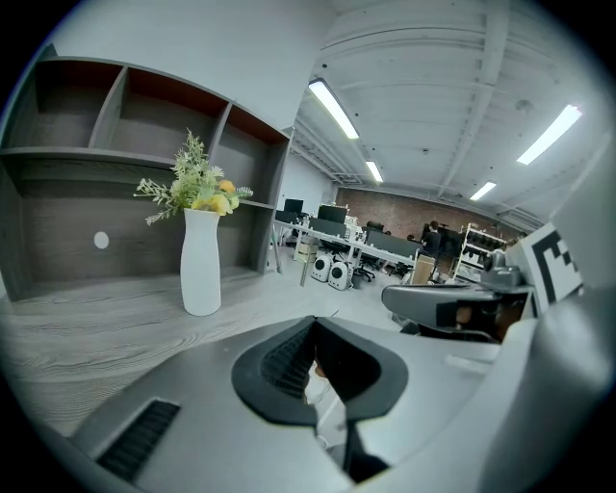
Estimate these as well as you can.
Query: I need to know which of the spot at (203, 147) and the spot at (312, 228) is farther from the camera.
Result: The spot at (312, 228)
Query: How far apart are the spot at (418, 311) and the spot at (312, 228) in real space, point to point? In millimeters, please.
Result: 2921 millimeters
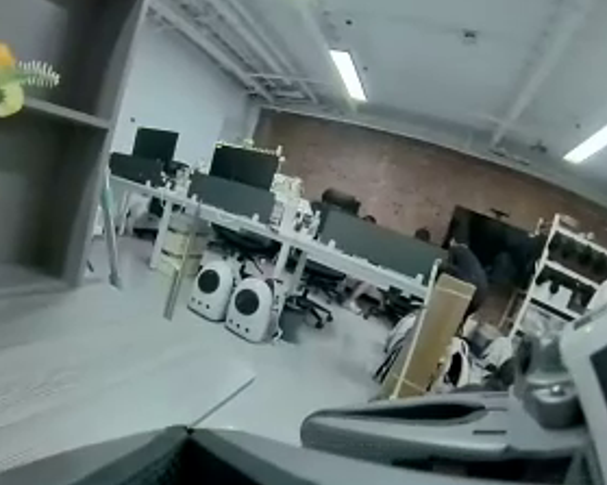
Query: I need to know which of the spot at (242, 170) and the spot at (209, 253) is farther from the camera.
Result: The spot at (209, 253)
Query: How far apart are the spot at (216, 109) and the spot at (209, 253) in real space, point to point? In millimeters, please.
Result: 2710 millimeters
